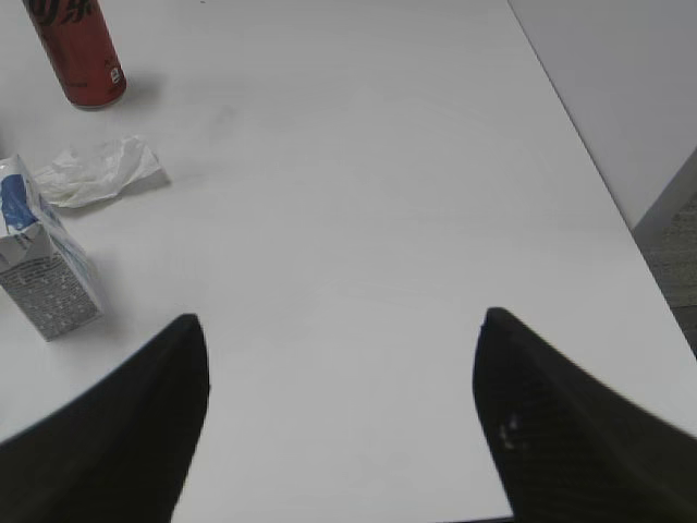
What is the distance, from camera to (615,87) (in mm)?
472

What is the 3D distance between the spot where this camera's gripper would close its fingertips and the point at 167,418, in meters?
0.04

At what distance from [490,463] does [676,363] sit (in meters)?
0.16

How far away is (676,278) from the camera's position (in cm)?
139.6

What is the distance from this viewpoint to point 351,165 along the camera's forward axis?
0.48 m

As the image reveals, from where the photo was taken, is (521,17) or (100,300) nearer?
(100,300)

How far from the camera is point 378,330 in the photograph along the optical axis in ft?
1.25

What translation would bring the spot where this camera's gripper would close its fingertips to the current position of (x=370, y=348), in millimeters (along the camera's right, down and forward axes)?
(15, 49, 252)

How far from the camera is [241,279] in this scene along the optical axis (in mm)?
404

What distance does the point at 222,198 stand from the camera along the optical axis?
0.45 meters

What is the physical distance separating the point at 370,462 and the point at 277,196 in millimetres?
229

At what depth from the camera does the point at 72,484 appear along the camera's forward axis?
0.06 metres

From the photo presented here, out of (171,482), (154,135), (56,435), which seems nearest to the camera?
(56,435)

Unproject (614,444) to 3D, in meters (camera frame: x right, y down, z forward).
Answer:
(0.035, 0.027, 0.071)

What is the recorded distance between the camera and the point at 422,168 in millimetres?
484

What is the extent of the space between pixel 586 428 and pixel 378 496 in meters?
0.27

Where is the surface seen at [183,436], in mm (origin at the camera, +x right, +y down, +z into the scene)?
(-32, 38, 104)

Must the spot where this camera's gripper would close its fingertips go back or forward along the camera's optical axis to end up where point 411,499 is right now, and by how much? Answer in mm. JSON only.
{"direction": "forward", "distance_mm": 194}

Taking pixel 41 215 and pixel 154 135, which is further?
pixel 154 135

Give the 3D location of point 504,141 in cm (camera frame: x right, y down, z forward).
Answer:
(14.6, -9.6, 51.0)

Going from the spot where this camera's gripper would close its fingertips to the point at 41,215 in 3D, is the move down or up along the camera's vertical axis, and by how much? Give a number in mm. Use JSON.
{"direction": "up", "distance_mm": 41}

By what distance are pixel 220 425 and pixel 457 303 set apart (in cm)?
18.6

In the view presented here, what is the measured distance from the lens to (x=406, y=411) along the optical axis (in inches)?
13.65

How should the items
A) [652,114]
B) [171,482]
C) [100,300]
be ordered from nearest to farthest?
[171,482] < [100,300] < [652,114]

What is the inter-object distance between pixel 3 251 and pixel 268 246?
0.18 metres

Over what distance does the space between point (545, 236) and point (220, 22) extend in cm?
43.2
